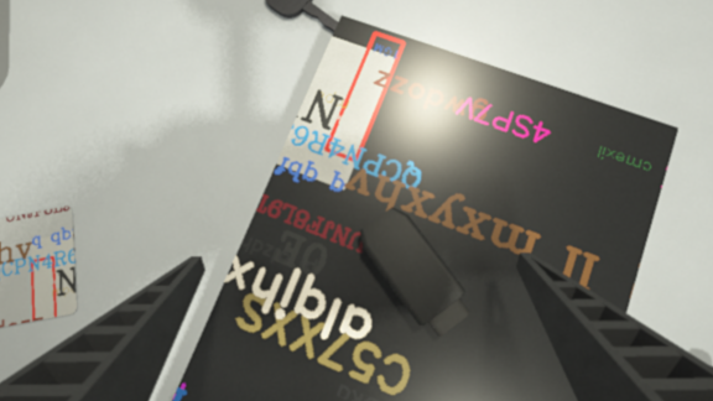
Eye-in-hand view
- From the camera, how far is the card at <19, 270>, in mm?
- 173 mm
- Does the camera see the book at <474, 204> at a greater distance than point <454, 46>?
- no
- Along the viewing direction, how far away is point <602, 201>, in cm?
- 13 cm
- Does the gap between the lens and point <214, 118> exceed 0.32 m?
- no
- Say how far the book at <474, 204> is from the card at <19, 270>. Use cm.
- 22 cm
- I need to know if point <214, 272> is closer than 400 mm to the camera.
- yes
